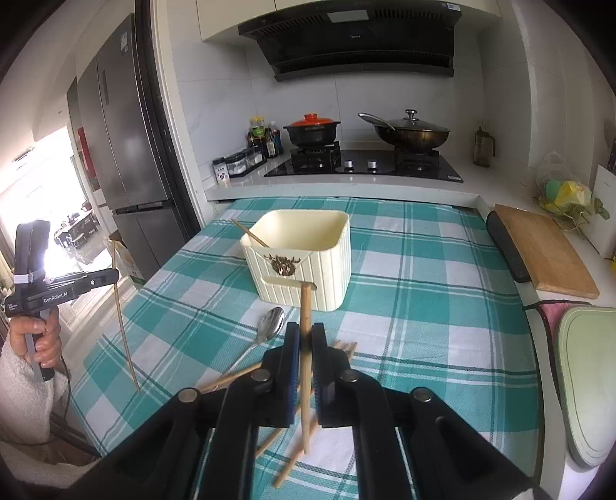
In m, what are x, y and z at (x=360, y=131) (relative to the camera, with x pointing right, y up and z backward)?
(0.299, 0.710, -1.081)

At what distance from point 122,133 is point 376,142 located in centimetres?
133.0

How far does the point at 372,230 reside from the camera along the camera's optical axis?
22.75 inches

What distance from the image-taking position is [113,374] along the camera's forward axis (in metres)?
0.319

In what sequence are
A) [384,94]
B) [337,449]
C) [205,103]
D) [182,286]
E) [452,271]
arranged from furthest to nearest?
[384,94] → [205,103] → [182,286] → [452,271] → [337,449]

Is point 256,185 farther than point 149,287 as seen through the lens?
Yes

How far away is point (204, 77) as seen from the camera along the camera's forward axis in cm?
73.8

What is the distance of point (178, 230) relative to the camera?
104.9 centimetres

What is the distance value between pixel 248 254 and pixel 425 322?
307mm

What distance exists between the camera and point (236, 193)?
876mm

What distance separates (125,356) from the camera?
0.355 metres

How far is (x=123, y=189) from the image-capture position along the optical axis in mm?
1043

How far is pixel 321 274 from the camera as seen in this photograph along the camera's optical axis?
34.5 cm

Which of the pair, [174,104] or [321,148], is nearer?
[174,104]

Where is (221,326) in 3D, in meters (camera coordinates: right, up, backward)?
(-0.150, -0.110, -0.404)

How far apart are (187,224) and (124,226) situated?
0.757 m

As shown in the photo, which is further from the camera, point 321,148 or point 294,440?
point 321,148

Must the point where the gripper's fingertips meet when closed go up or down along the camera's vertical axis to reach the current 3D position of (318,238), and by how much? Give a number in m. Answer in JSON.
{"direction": "up", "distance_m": 0.089}

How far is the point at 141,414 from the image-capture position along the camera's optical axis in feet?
0.851

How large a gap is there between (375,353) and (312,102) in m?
1.246

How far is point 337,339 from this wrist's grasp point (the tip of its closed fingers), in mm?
240

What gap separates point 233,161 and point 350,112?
25.88 inches

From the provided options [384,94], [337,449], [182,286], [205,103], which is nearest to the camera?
[337,449]

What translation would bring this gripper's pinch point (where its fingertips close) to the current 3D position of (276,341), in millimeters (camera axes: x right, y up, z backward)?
(-44, -85, -237)

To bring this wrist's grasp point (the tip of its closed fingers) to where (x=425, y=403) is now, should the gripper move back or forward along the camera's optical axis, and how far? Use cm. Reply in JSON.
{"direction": "back", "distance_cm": 7.5}

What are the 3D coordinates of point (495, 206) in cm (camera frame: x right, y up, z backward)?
(51.5, 16.0, -46.6)

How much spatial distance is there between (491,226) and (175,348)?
76.0cm
